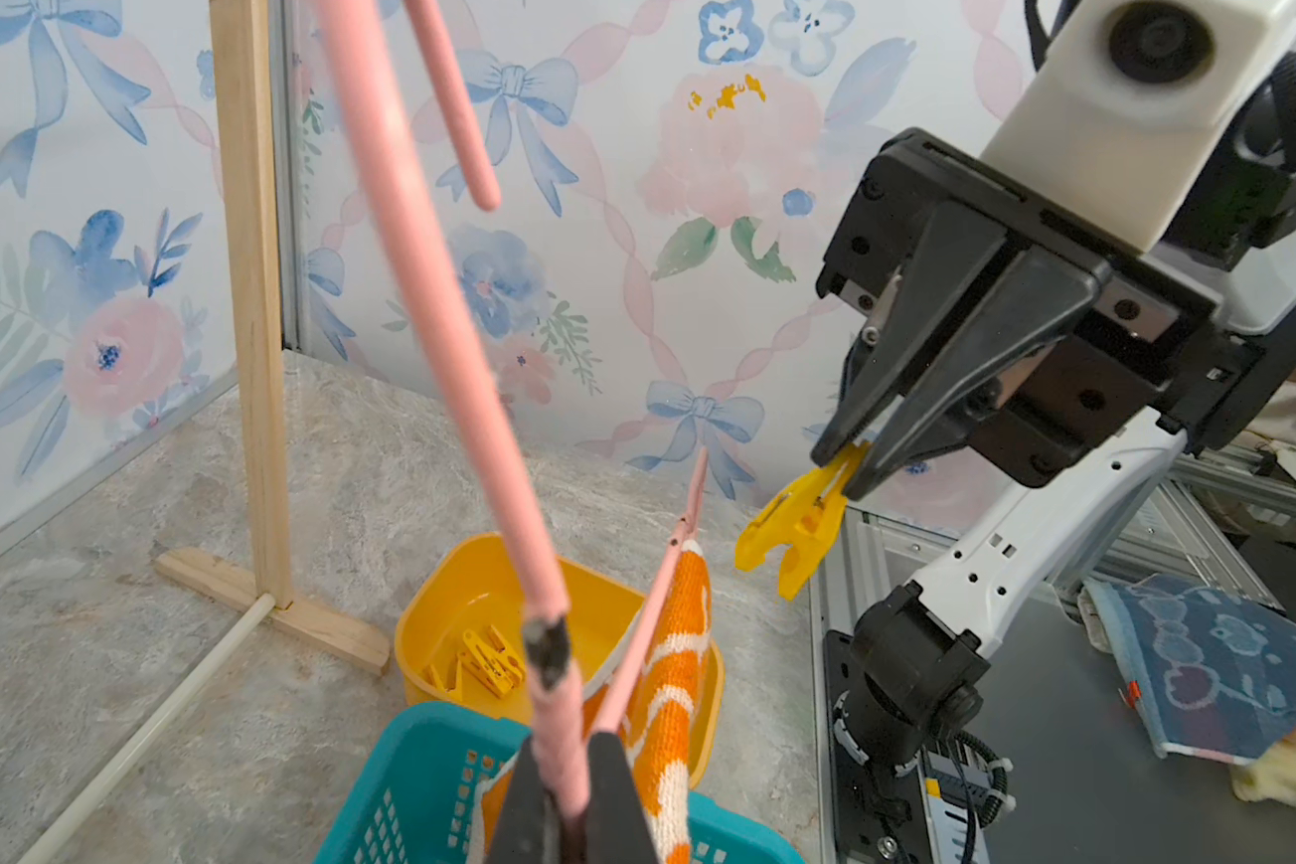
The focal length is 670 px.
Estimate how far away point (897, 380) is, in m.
0.172
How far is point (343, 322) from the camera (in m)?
0.908
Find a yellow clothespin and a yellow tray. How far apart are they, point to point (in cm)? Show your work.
Yellow clothespin: pixel (490, 658), depth ≈ 55.1 cm
Yellow tray: pixel (470, 597), depth ≈ 59.3 cm
Offset across the image ≈ 4.2 cm
Depth offset = 59.3 - 55.1 = 4.2 cm
Distance = √(offset across the image² + depth offset²) = √(4.2² + 4.2²) = 5.9 cm
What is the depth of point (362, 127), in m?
0.055
